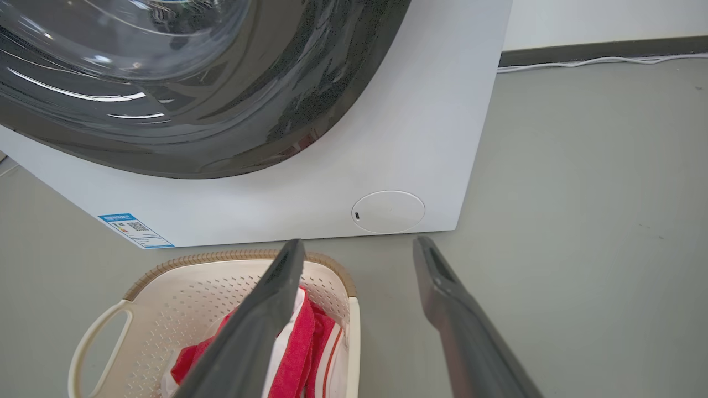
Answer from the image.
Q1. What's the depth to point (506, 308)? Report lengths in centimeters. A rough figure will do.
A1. approximately 38 centimeters

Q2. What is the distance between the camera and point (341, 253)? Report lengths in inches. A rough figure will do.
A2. approximately 18 inches

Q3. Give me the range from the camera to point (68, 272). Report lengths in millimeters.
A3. approximately 535 millimeters

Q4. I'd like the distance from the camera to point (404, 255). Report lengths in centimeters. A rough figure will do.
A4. approximately 45 centimeters

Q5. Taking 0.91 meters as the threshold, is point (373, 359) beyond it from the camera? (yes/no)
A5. no

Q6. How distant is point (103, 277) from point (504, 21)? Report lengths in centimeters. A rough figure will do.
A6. approximately 73 centimeters

